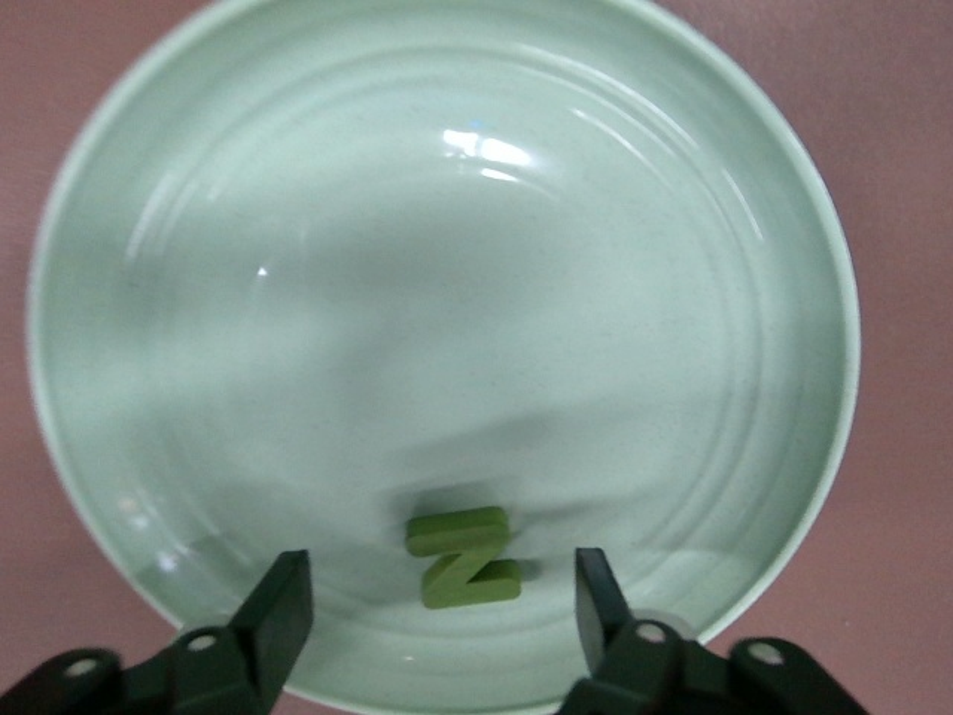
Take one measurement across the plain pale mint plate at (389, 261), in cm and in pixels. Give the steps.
True size ≈ 19.2 cm
Edge pixels: (32, 356), (856, 356)
Size in pixels = 856 - 32 = 824 px
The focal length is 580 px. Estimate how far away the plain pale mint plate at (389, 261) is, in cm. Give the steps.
Depth = focal length * true size / size in pixels = 580 * 19.2 / 824 = 13.5 cm
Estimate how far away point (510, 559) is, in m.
0.178
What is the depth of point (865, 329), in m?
0.157
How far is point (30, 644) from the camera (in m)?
0.197
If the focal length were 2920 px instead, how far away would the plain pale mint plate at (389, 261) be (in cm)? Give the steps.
Depth = focal length * true size / size in pixels = 2920 * 19.2 / 824 = 68.0 cm
